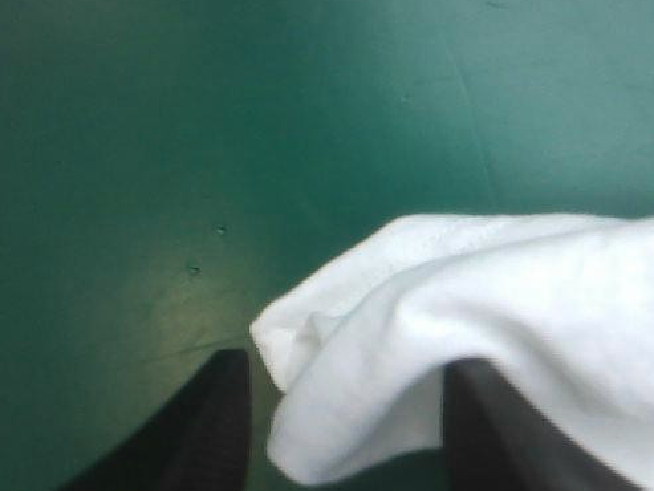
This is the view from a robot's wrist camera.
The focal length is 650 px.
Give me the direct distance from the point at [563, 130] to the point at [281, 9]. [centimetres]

About 7.6 centimetres apart.

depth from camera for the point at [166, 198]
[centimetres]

I'd say 17.7 centimetres.

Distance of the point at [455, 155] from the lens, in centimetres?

Looks like 16.1 centimetres.

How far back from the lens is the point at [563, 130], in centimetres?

It's about 15.5 centimetres away.

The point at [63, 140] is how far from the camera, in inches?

7.1 inches or so.

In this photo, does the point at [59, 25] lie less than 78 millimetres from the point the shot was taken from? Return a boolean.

False

